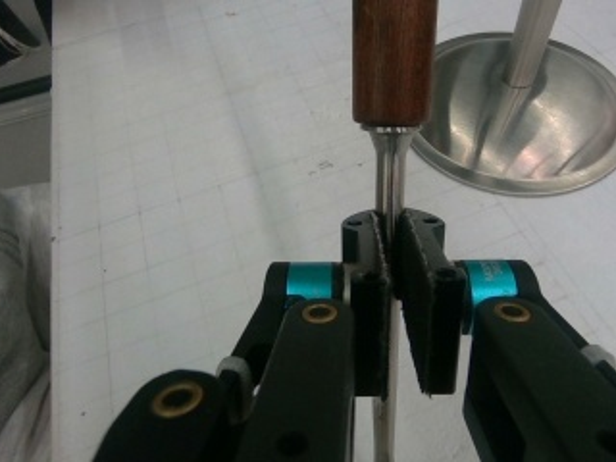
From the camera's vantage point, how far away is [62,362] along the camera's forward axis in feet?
0.69

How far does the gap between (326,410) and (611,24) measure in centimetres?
36.5

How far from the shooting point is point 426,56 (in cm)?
8.5

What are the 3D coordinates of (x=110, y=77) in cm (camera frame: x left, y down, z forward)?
(14.8, -11.5, 32.8)

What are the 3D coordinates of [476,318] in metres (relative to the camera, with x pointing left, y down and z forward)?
(-0.028, 0.015, 0.068)

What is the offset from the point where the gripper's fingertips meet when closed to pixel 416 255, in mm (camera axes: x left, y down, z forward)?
(-3, -1, -28)

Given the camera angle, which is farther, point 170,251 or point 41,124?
point 41,124

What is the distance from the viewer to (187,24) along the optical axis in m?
0.35

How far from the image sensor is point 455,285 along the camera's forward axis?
0.07m

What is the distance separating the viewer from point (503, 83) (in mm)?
250

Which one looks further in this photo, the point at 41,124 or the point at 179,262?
the point at 41,124

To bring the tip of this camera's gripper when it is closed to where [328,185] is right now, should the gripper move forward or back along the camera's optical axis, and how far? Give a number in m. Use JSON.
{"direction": "forward", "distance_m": 0.130}

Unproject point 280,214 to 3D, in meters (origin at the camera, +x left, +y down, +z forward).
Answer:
(0.015, -0.009, 0.236)

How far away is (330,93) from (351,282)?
0.753 feet

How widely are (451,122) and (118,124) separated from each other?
0.728 ft

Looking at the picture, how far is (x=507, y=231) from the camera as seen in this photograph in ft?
0.68

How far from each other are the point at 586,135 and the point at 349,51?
0.17 meters

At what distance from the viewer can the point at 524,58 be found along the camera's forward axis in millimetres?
224

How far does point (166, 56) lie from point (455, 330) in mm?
330

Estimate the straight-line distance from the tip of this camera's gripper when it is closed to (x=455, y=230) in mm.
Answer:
118

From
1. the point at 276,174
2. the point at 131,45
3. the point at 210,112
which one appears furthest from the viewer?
the point at 131,45

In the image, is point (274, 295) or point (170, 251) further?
point (170, 251)

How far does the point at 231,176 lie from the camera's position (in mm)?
256

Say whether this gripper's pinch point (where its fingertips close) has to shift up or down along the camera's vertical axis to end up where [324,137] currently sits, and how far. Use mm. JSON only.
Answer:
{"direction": "up", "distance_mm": 65}

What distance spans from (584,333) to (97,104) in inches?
13.21

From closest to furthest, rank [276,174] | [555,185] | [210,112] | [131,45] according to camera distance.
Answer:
[555,185] → [276,174] → [210,112] → [131,45]

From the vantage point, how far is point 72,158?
28.7 centimetres
